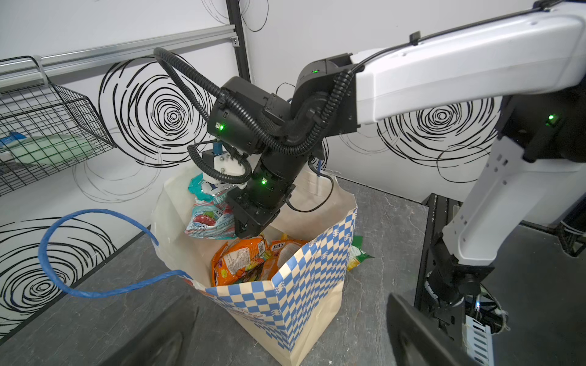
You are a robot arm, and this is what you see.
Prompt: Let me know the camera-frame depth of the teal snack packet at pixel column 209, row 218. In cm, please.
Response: 31 cm

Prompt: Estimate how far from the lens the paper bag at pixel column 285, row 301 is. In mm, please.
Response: 238 mm

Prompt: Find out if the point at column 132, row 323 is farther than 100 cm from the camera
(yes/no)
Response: no

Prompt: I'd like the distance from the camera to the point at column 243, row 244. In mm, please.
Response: 430 mm

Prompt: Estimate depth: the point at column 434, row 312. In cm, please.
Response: 41 cm

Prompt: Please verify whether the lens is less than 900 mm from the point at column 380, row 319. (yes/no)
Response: yes

